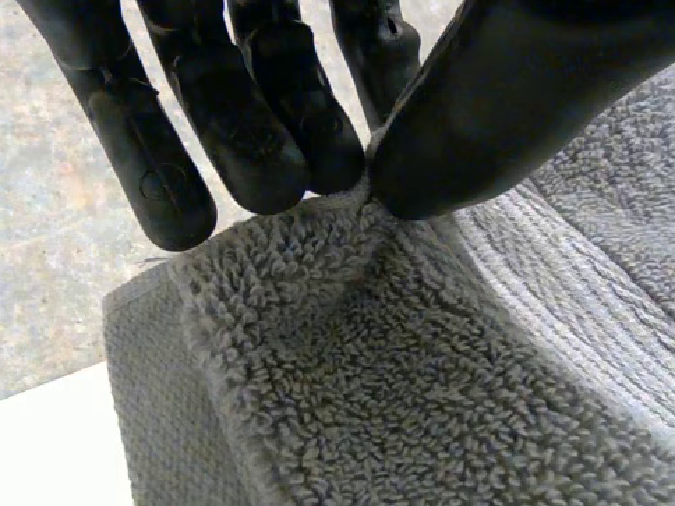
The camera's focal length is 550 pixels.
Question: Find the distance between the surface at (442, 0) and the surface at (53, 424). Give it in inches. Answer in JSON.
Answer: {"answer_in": 22.3}

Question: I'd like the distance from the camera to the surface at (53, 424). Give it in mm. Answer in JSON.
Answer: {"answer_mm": 378}

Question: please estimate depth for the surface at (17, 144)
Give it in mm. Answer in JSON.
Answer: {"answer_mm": 445}

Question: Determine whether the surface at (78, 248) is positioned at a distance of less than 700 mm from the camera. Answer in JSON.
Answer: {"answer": true}

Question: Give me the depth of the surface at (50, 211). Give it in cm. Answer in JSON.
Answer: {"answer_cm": 46.0}

